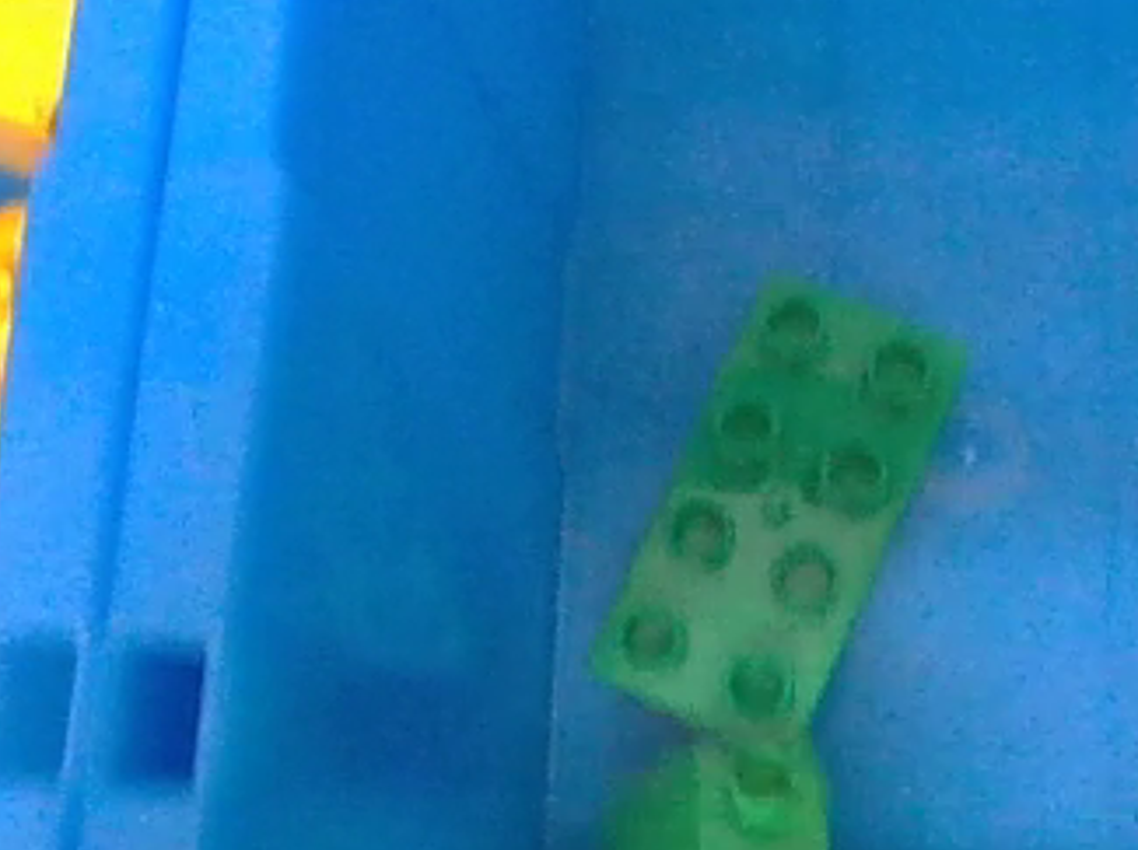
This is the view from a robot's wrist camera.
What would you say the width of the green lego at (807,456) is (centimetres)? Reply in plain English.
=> Approximately 3.0 centimeters.
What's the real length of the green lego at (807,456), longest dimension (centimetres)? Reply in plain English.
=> 6.4 centimeters, roughly.
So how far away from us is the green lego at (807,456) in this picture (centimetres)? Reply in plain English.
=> The camera is 19.4 centimeters from the green lego at (807,456).
